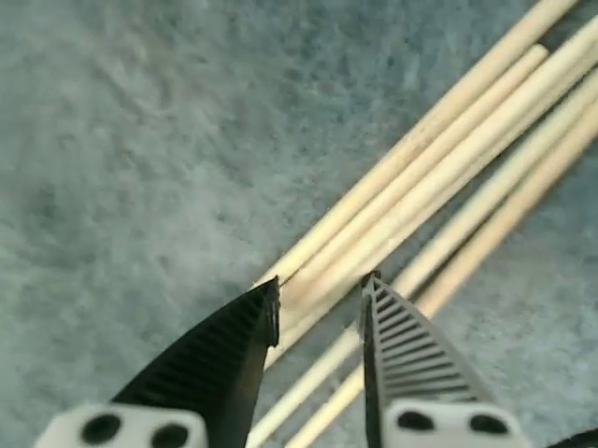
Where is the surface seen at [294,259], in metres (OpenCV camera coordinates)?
(-0.001, 0.010, 0.119)

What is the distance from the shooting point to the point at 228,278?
125 mm

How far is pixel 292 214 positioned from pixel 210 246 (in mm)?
26

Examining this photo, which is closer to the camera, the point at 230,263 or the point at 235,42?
the point at 235,42

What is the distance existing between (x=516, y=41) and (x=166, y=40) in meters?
0.078

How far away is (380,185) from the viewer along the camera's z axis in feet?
0.358

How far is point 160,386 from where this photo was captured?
0.085 metres

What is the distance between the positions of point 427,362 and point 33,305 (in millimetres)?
120

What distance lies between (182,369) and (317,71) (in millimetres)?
73

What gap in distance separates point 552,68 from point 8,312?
0.551 feet

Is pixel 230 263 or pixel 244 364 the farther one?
pixel 230 263

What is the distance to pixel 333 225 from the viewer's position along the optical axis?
114mm

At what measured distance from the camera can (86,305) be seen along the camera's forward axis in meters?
0.133

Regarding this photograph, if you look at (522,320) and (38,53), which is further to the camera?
(522,320)

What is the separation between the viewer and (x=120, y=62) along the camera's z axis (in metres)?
0.100

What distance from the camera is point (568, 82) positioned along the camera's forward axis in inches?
3.84

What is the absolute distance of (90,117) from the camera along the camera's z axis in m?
0.106

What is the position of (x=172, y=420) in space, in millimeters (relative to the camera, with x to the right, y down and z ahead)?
(-22, 34, 72)

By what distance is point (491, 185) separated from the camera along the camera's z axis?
108mm

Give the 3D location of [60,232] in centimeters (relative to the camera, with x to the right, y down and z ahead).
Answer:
(-6.8, 0.3, 12.1)

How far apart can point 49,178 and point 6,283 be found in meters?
0.042
